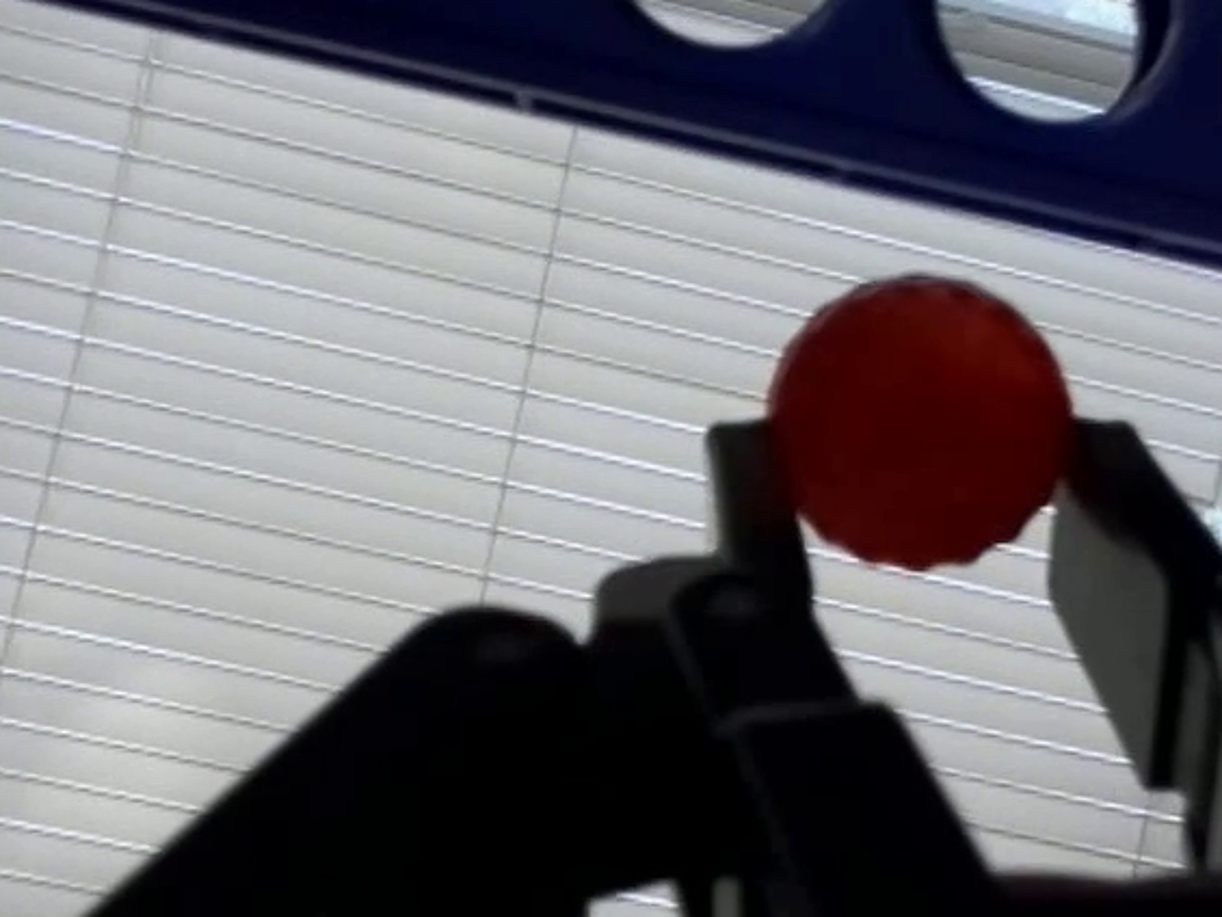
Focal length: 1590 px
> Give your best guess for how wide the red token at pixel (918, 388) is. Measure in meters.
roughly 0.030 m
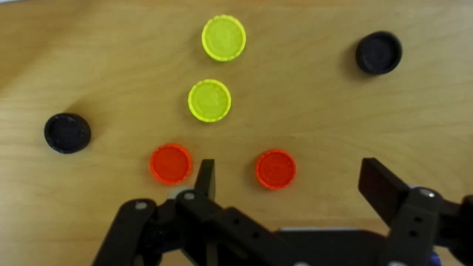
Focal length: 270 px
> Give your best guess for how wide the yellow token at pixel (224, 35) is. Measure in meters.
roughly 0.033 m
